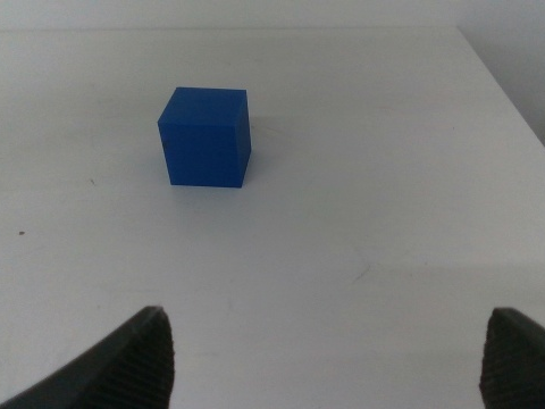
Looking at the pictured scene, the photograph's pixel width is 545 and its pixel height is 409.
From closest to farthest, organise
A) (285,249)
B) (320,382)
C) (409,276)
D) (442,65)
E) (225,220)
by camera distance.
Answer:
(320,382) < (409,276) < (285,249) < (225,220) < (442,65)

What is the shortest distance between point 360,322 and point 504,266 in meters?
0.098

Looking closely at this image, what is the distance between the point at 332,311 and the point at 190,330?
77mm

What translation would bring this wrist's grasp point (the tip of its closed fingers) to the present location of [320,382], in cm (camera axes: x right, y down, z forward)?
(1.1, 5.3, 12.9)

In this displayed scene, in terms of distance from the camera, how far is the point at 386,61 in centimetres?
53.1

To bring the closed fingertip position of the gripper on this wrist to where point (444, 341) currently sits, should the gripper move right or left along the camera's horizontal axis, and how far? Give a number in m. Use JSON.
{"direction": "right", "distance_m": 0.076}

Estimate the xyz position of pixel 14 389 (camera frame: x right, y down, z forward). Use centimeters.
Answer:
(-12.3, 8.8, 25.1)

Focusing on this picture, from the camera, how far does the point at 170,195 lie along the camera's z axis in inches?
14.42

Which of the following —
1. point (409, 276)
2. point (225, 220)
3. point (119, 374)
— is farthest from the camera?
point (225, 220)

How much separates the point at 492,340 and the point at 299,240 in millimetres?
217

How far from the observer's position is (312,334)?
0.882 feet

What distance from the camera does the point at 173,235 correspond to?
33.4 centimetres

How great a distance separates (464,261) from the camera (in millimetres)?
305

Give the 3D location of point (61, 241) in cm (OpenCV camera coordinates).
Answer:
(-13.3, 2.3, 33.3)

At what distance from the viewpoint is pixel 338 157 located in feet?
1.303

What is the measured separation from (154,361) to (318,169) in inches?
11.49

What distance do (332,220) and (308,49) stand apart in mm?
287

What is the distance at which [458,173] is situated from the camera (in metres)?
0.375

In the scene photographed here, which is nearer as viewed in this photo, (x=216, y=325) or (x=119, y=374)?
(x=119, y=374)

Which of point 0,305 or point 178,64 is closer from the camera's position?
point 0,305

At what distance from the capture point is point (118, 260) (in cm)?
31.7

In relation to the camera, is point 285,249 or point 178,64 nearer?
point 285,249

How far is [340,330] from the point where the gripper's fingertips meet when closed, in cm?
15.7

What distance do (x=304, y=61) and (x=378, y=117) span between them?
0.132 meters

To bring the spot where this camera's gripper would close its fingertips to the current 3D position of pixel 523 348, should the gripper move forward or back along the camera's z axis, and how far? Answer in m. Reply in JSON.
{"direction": "back", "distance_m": 0.021}

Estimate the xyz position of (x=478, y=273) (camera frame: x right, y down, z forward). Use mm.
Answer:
(121, 40, 298)

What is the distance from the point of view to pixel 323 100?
1.540 ft
